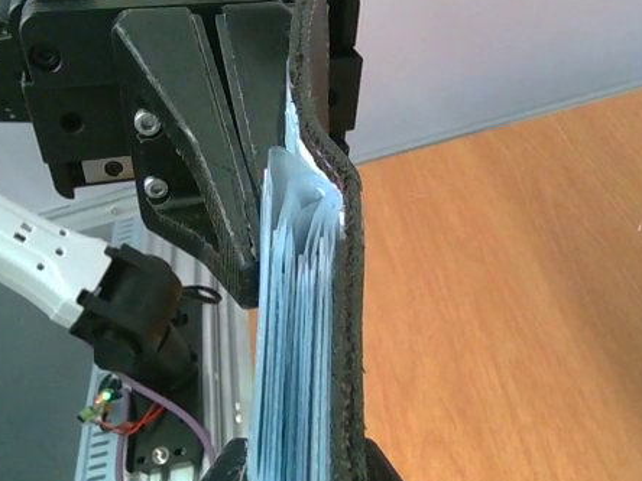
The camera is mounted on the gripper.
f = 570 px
Which is at a greater distance from the camera, the spot at pixel (12, 165) or the spot at pixel (242, 239)?
Answer: spot at pixel (12, 165)
Which is at a greater distance from the camera, the spot at pixel (498, 265) or the spot at pixel (626, 19)?
Answer: spot at pixel (626, 19)
Which is at a greater distance from the camera, the spot at pixel (42, 418) or the spot at pixel (227, 247)?
Answer: spot at pixel (42, 418)
how far between the spot at pixel (42, 418) and the spot at pixel (12, 165)
(Unit: inches) Just the number.
Answer: 13.5
What distance is the spot at pixel (305, 263) from the camera at? (Unit: inches) Just the number.
Answer: 3.2
Not the pixel distance, the real one: how far is the spot at pixel (626, 19) from the spot at pixel (242, 239)? (Unit: inches) Just the number.
Answer: 29.6
So how far is the spot at pixel (498, 265) from the spot at pixel (227, 247)? (Unit: inches) Just the number.
Answer: 19.0
